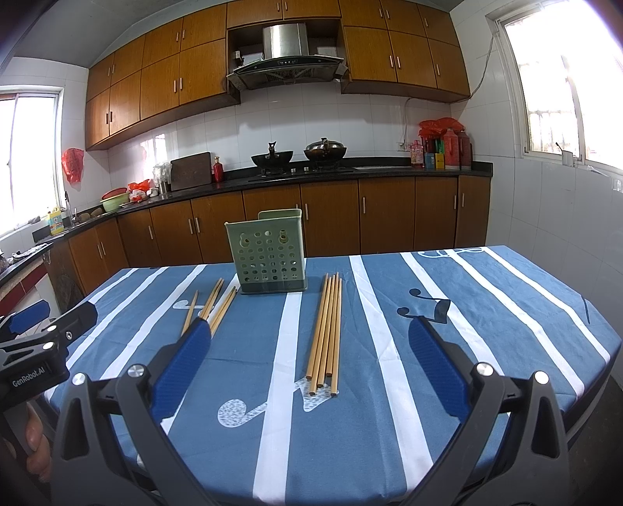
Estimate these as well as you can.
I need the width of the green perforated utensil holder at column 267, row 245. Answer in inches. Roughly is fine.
5

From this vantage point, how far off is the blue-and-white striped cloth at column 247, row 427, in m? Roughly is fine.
0.19

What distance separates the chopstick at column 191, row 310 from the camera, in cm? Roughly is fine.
39

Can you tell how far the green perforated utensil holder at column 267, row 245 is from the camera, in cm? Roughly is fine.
40

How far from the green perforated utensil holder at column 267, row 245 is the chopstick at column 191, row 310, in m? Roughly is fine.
0.19

